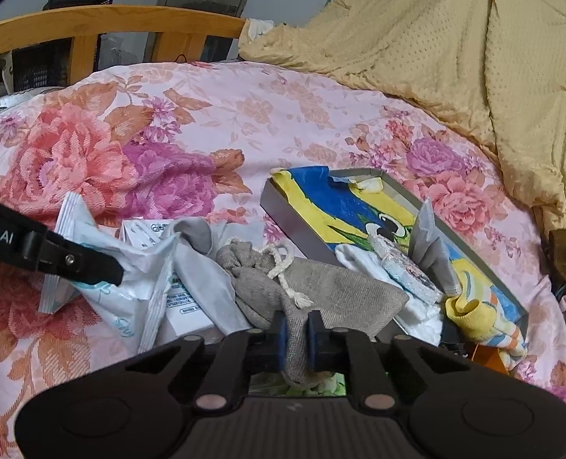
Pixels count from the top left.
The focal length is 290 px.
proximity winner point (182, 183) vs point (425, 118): point (182, 183)
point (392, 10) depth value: 0.704m
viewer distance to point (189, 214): 0.282m
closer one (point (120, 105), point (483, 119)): point (120, 105)
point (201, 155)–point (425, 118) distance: 0.522m
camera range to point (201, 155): 0.292m
